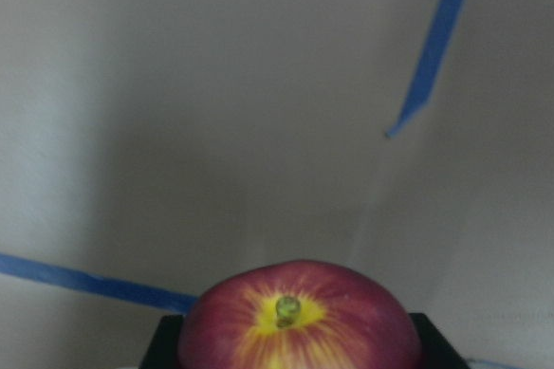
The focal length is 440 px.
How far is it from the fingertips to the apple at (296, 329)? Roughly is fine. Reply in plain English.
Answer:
Straight-line range from the fingertips to the apple at (296, 329): 0.04 meters.
